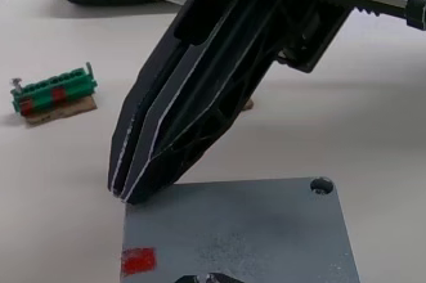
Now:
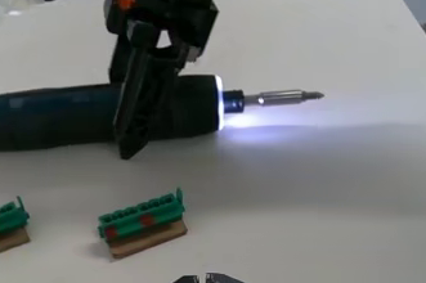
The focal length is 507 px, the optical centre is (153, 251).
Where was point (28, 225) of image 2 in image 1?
[96, 93]
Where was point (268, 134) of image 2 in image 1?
hidden
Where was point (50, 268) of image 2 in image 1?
hidden
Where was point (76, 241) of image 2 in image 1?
hidden
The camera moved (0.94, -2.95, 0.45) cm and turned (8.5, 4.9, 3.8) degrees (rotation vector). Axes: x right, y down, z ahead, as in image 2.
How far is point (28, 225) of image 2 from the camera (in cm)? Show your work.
Same point in image 1: (96, 93)
Lens distortion: small
Corrected for the turn = (96, 93) rotated by (-8.5, -4.9, -3.8) degrees = (46, 176)
Disparity in y = 176 - 225 = -49 px
Pixels from centre = 176 - 251 = -75 px
Depth = (focal length * move down - pixels from centre * move ahead) / disparity = (507 * (-2.95) - (-75) * 0.45) / (-49) = (-1495.65 - (-33.75)) / (-49) = -1461.9 / (-49) = 29.8 cm
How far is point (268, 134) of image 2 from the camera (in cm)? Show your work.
Same point in image 1: hidden, so can't triangulate
Estimated depth ≈ 34.2 cm
